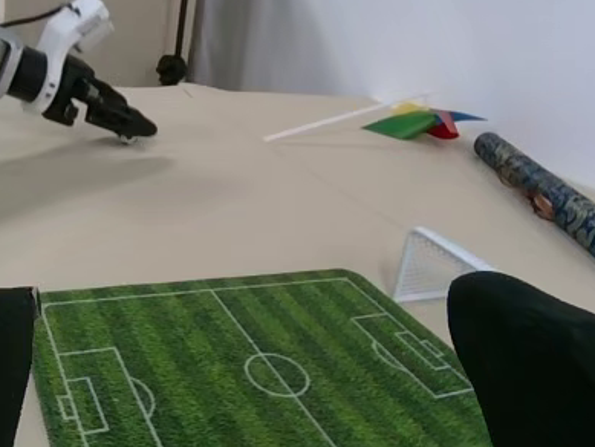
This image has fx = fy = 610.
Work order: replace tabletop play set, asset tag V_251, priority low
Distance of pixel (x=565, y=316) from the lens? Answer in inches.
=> Depth: 3.2 inches.
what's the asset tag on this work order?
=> V_251
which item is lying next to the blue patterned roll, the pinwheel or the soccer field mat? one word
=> pinwheel
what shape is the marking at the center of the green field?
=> a circle
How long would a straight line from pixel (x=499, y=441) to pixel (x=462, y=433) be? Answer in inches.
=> That's roughly 9.0 inches.
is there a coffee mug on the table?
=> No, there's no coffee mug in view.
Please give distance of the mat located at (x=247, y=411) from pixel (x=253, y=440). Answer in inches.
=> Approximately 0.8 inches.
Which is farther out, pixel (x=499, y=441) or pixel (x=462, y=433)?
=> That would be pixel (x=462, y=433).
